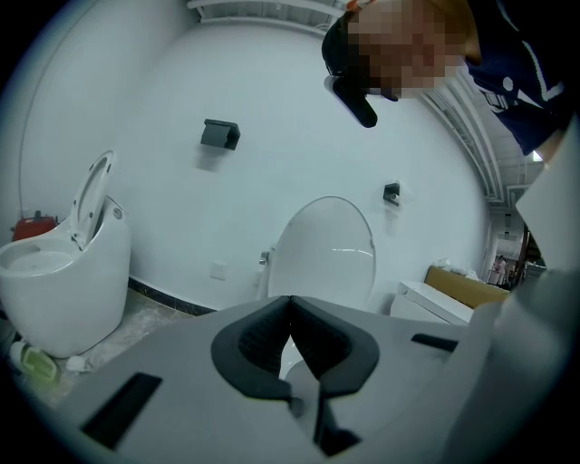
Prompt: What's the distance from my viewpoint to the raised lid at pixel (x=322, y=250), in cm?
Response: 44.3 cm

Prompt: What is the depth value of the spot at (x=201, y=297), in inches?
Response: 28.1 in

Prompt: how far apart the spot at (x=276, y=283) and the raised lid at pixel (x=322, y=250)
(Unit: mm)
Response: 179 mm

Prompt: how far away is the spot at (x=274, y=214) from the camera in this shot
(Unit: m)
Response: 0.747 m

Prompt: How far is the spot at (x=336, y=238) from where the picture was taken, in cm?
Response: 45.6 cm

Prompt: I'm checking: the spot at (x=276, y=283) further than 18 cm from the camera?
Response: yep

